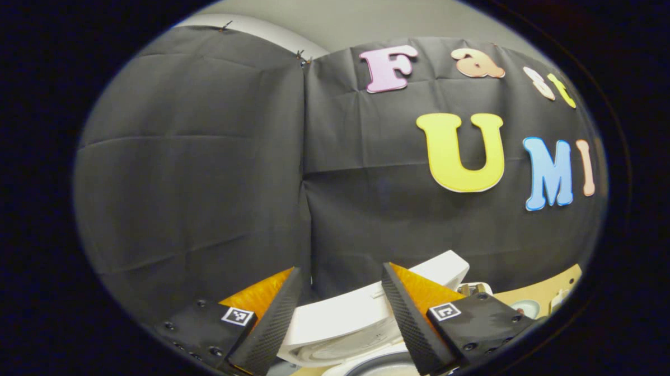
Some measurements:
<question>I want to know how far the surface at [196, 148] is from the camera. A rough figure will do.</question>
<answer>0.44 m</answer>
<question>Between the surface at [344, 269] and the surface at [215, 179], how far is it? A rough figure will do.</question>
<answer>0.68 m</answer>
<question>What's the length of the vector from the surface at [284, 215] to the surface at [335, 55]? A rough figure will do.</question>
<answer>1.08 m</answer>
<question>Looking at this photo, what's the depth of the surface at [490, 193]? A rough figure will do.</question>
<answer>0.45 m</answer>
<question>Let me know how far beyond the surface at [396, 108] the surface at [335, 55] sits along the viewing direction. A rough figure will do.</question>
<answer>0.15 m</answer>
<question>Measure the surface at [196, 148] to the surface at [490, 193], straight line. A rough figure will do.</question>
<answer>1.02 m</answer>
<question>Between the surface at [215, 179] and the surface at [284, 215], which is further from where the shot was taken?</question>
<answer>the surface at [284, 215]</answer>
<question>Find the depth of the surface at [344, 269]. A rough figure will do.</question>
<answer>0.74 m</answer>
